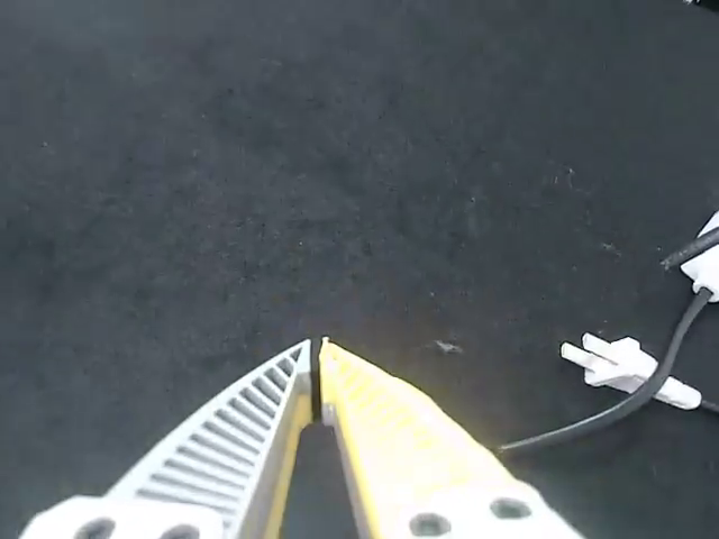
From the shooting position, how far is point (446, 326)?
201 mm

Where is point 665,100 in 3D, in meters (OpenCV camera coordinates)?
(0.177, -0.091, 0.285)

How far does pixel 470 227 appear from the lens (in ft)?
0.740

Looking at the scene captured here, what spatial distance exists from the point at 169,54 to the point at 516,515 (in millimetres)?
251

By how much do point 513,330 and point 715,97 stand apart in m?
0.211

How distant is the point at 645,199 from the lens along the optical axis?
24.8cm

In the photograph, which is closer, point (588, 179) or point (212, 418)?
point (212, 418)

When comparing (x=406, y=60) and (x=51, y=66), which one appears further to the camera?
(x=406, y=60)

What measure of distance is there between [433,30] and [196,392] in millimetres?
228

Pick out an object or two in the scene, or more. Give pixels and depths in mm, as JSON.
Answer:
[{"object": "loose plug", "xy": [620, 366], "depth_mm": 185}]

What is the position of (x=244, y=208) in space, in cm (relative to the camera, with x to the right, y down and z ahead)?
(-4.3, -2.3, 21.5)

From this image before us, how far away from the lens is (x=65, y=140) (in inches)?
8.64

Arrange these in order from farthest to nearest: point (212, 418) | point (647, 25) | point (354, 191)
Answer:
point (647, 25)
point (354, 191)
point (212, 418)

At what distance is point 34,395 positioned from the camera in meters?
0.171

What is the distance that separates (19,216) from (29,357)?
2.34 inches

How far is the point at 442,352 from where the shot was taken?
0.643 feet

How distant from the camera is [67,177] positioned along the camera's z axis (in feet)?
0.692

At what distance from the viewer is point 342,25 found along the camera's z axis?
0.913ft
